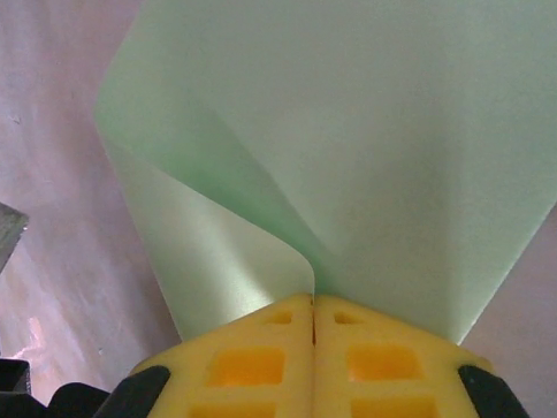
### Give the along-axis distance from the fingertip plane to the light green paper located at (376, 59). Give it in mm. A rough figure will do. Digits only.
10

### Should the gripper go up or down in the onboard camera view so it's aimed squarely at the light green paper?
up

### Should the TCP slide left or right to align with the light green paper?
right

